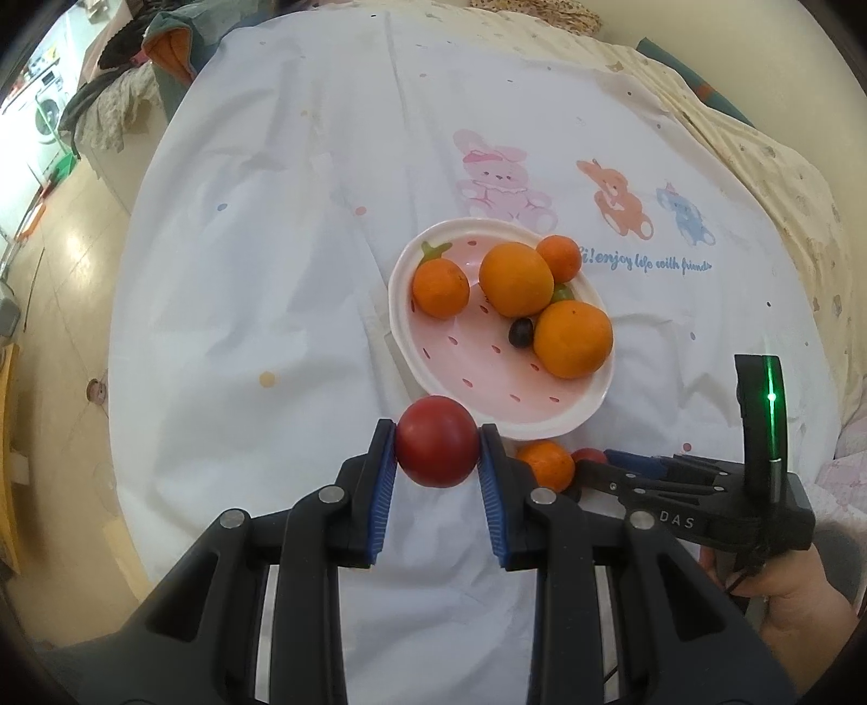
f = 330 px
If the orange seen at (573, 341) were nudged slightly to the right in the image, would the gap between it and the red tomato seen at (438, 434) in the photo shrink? No.
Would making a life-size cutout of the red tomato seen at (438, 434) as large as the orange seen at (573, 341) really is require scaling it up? Yes.
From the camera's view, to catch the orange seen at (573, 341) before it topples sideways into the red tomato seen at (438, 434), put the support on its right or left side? Left.
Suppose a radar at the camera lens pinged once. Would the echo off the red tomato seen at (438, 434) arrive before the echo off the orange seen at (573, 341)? Yes.
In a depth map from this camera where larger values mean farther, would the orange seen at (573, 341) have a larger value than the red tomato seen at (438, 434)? Yes.
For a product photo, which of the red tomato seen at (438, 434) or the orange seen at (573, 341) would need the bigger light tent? The orange.
